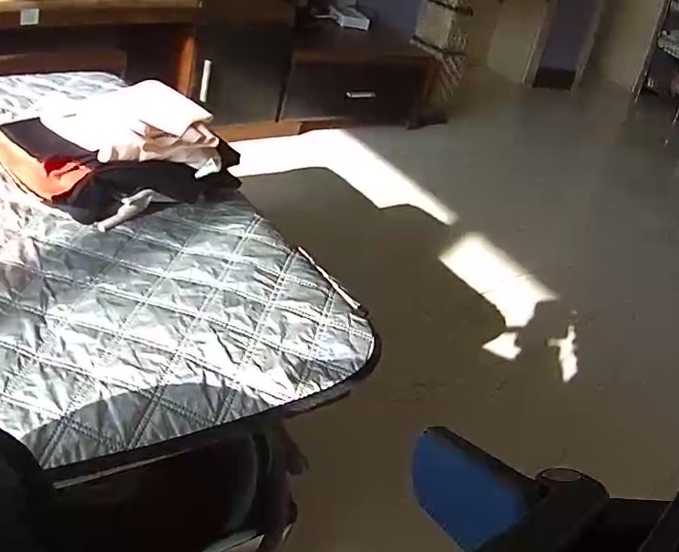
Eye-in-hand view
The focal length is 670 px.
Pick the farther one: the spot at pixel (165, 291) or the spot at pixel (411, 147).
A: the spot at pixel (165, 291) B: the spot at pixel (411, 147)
B
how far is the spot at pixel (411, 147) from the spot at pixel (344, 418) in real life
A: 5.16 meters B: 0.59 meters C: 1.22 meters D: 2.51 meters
C
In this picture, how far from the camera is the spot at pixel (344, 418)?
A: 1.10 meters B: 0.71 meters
A
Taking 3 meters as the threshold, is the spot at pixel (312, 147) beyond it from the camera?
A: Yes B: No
B
